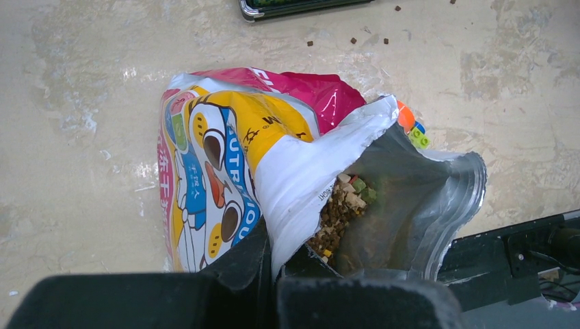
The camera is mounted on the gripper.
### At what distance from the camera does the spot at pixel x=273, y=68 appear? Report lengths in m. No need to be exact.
0.42 m

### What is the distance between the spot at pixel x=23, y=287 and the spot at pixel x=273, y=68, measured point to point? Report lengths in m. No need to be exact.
0.42 m

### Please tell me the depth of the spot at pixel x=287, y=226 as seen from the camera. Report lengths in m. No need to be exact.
0.10 m

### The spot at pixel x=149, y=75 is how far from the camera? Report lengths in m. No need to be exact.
0.39 m

